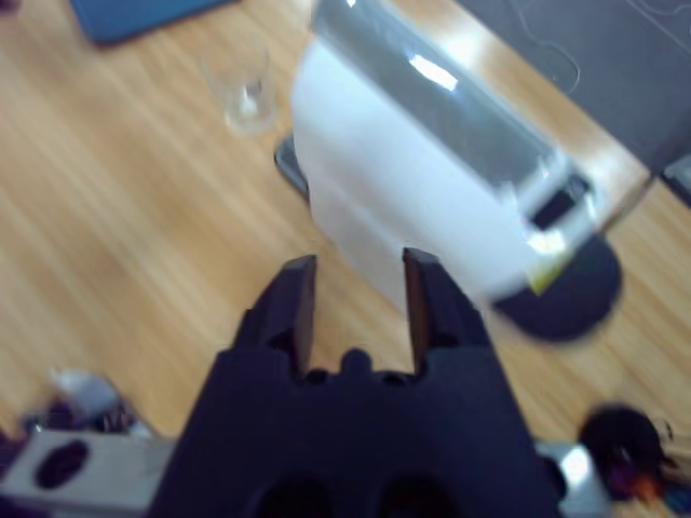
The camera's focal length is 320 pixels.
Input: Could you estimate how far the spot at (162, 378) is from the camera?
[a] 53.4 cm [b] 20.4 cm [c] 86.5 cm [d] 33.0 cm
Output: [d] 33.0 cm
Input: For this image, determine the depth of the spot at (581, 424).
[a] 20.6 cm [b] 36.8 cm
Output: [b] 36.8 cm
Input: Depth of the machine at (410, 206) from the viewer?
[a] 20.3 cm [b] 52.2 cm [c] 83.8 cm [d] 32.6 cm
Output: [a] 20.3 cm
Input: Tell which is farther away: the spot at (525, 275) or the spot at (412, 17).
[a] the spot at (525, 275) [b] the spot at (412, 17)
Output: [b] the spot at (412, 17)
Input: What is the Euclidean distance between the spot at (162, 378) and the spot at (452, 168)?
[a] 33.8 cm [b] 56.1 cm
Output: [a] 33.8 cm
